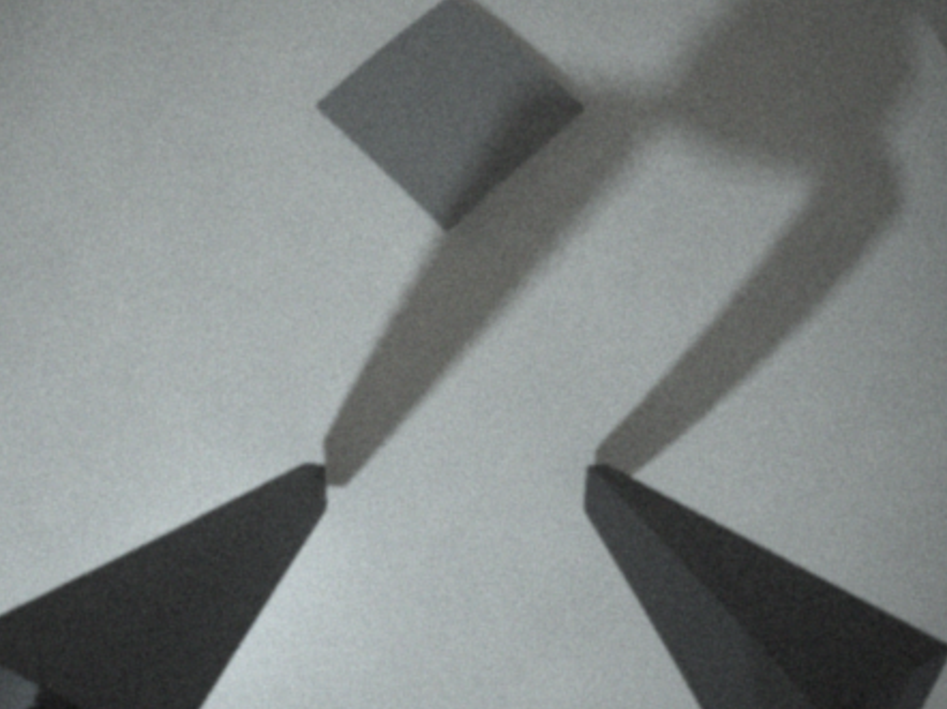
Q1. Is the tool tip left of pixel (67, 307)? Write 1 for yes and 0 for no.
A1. 0

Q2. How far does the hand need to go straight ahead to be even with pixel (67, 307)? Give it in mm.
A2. 5 millimeters

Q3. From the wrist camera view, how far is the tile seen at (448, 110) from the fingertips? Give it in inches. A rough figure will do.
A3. 5 inches

